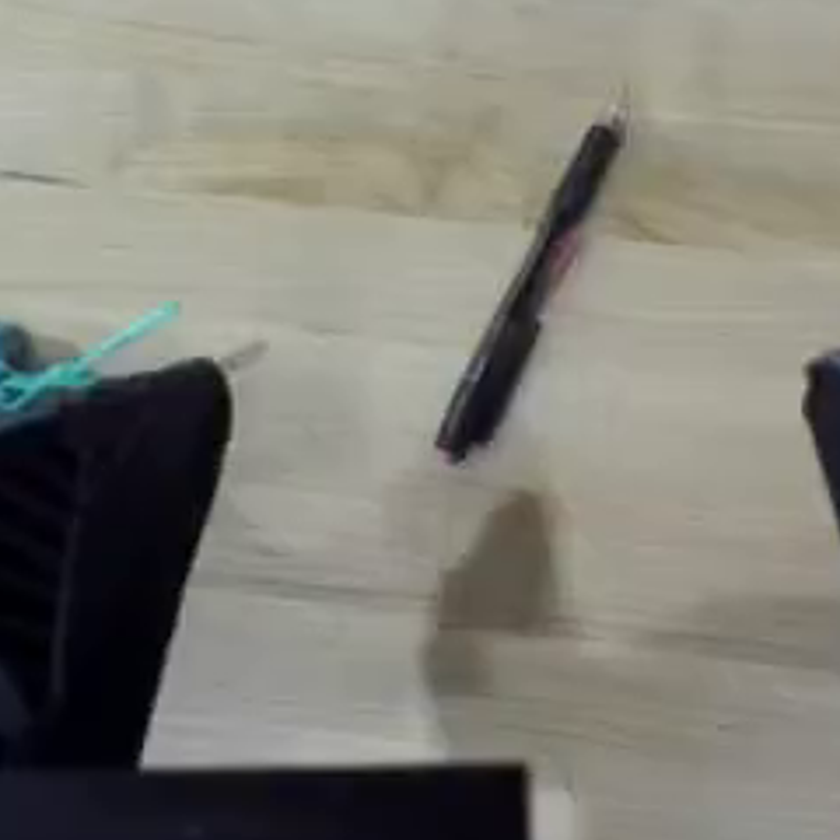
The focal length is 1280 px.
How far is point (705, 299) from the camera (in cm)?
44.2
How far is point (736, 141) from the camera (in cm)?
45.8
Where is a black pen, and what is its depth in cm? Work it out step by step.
Location: (530, 288)
Endpoints: (451, 461), (626, 106)
Apparent size = √((626 - 451)² + (461 - 106)²) = 396 px
Physical size ≈ 14.3 cm
Depth = focal length × physical size / apparent size = 1280 × 14.3 / 396 = 46.2 cm
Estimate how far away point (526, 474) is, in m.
0.430
